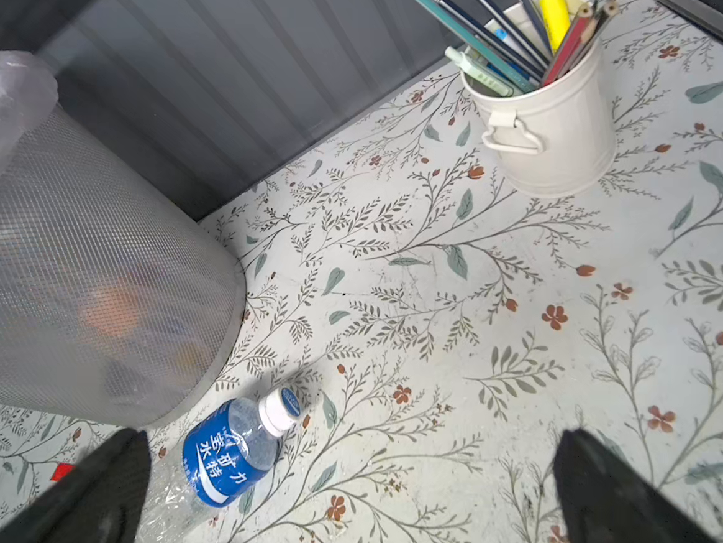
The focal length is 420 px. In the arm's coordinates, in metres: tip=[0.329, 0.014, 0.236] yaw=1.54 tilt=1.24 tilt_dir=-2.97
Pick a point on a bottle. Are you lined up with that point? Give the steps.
Bottle: pixel (228, 448)
Going straight down, the gripper lands at: (545, 542)
Offset right in the picture ~ -0.206 m
Offset up in the picture ~ 0.062 m
Picture right, in the arm's axes = (cos(yaw), sin(yaw)) = (cos(1.54), sin(1.54)) = (0.031, 1.000)
Picture up, in the arm's axes = (-sin(yaw), cos(yaw)) = (-1.000, 0.031)
Move = offset right * picture right + offset up * picture up = -0.206 * (0.031, 1.000) + 0.062 * (-1.000, 0.031) = (-0.068, -0.204) m
Goal = tip + move = (0.329, 0.014) + (-0.068, -0.204) = (0.261, -0.190) m
Distance to move = sqrt((-0.068)**2 + (-0.204)**2) = 0.215 m
Lined up (within 0.02 m)? 0.215 >= 0.02, so no
